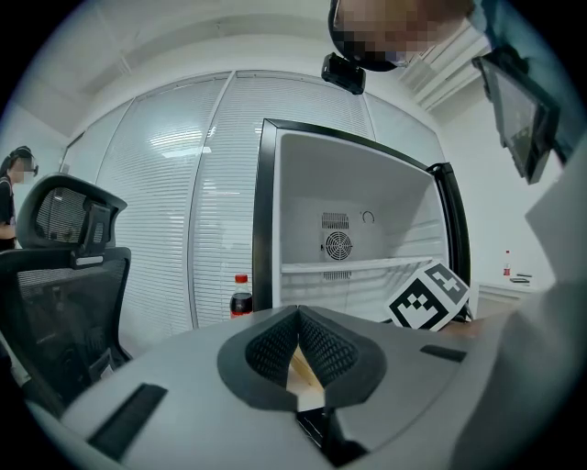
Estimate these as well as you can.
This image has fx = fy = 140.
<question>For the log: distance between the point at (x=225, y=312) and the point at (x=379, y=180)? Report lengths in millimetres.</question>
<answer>807 millimetres.</answer>
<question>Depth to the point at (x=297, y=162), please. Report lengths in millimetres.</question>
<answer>225 millimetres.</answer>
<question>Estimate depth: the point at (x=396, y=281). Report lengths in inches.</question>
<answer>14.0 inches.</answer>
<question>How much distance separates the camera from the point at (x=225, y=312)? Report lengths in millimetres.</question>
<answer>591 millimetres.</answer>
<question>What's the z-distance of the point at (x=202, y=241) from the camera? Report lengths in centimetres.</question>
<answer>59.9 centimetres.</answer>
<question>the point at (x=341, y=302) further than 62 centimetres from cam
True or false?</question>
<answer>False.</answer>
